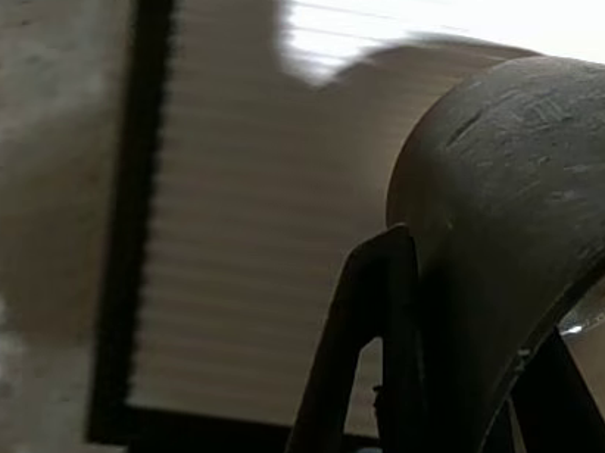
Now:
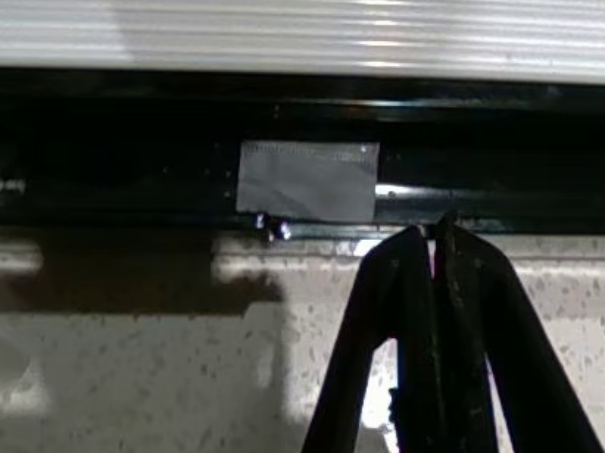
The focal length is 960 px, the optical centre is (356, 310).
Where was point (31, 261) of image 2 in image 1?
out of view
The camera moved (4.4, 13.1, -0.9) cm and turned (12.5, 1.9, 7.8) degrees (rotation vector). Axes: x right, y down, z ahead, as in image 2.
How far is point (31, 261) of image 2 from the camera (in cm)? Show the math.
Match in image 1: out of view, so can't triangulate
Estimated depth ~ 27.6 cm
